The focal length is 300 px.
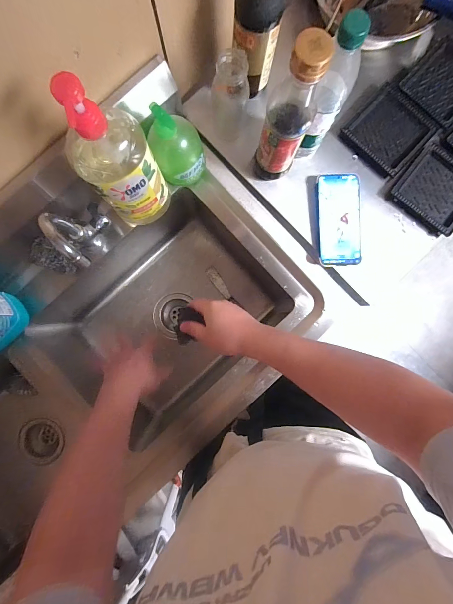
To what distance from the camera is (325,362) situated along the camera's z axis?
1.204 feet

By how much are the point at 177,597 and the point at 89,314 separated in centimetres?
66.6

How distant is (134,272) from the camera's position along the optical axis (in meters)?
0.794

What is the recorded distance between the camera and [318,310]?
1.868ft

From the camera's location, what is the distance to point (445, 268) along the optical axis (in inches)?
62.16

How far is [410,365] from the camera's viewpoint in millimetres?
1597

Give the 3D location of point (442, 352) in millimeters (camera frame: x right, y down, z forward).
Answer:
(1138, 263, 1568)

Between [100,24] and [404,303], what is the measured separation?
1714 mm

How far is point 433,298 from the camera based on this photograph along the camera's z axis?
158.9 cm

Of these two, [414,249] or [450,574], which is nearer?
[450,574]

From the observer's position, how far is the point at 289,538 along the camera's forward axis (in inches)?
9.51

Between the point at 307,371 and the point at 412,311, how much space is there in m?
1.527

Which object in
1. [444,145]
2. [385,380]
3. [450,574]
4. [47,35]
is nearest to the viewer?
[450,574]

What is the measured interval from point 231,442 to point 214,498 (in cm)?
17.6

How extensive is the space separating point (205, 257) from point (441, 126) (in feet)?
1.849

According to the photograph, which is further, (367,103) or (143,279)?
(143,279)

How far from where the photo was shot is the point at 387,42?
585 mm

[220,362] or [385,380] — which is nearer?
[385,380]

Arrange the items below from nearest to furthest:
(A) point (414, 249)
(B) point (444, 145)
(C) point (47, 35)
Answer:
1. (C) point (47, 35)
2. (B) point (444, 145)
3. (A) point (414, 249)

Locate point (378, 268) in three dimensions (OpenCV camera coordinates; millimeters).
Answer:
(822, -179, 1615)

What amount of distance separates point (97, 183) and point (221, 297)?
0.441m

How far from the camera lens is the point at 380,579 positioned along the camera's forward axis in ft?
0.608

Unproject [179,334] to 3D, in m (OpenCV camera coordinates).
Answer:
(-0.079, 0.055, 0.499)
